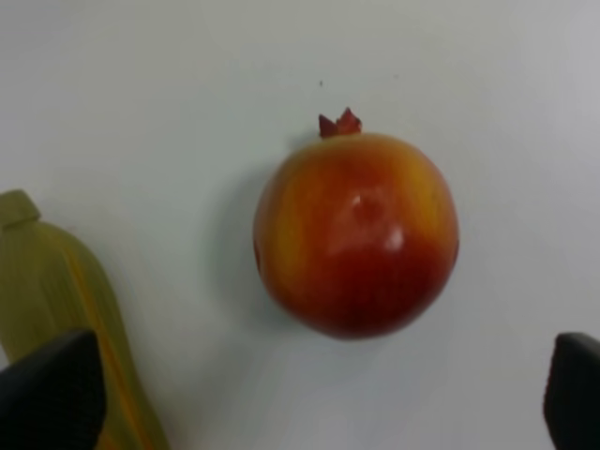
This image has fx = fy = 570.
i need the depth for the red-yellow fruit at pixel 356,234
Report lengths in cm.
18.0 cm.
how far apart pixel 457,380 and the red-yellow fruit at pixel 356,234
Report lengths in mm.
117 mm.
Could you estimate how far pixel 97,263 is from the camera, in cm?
25.3 cm.
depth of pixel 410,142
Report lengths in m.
0.248 m.
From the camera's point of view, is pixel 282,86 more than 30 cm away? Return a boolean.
False
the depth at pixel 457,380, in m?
0.259 m.
